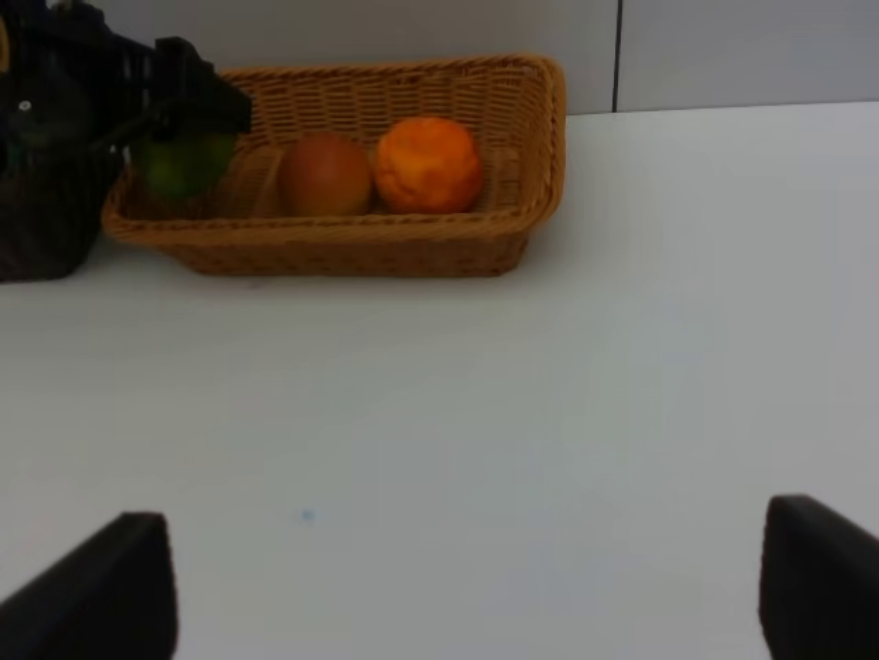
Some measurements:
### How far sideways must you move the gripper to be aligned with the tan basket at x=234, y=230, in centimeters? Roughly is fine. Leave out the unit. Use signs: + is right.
-13

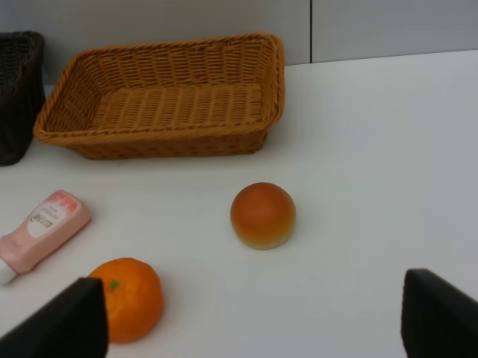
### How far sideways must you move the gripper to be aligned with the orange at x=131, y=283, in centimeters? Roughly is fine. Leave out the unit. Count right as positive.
-9

